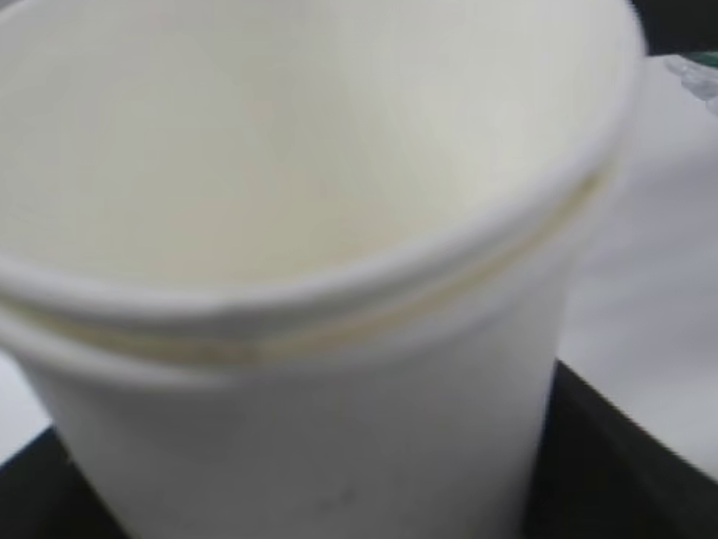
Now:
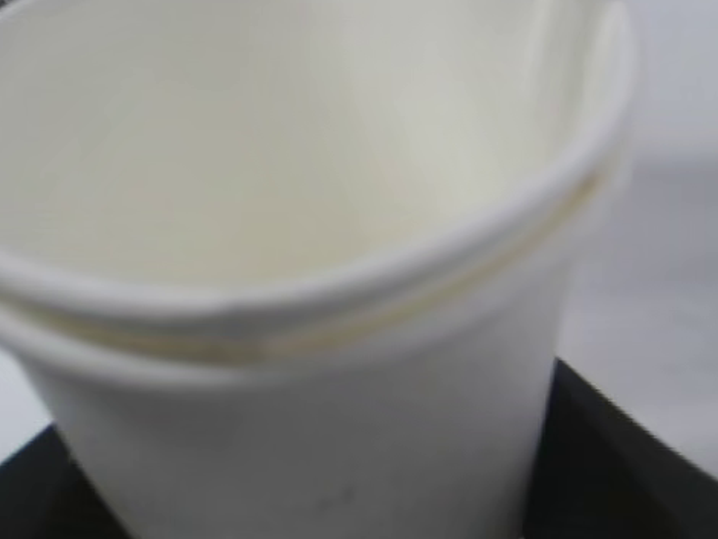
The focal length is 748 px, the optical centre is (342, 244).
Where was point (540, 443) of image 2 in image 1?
on the gripper
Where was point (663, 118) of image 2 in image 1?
[687, 108]
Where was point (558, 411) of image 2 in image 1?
on the gripper
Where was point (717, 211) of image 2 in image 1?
out of view
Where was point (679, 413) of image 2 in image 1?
out of view
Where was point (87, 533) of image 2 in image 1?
on the gripper
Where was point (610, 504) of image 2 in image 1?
on the gripper
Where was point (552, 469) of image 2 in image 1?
on the gripper
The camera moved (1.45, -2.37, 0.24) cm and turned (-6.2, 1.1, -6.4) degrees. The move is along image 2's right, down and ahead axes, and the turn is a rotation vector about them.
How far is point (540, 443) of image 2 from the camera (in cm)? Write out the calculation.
Match in image 1: it moves with the camera, so can't triangulate
Depth by eye ~ 10.4 cm
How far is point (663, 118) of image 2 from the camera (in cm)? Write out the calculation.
Match in image 1: (687, 108)
Lens distortion: small
Without the rotation = (687, 108) rotated by (6.2, -1.1, 6.4) degrees = (695, 64)
Parallax in y = 64 - 118 = -54 px
Pixels from centre = 64 - 244 = -180 px
Depth = (focal length * move down - pixels from centre * move ahead) / parallax = (748 * (-2.37) - (-180) * 0.24) / (-54) = (-1772.76 - (-43.2)) / (-54) = -1729.56 / (-54) = 32.0 cm
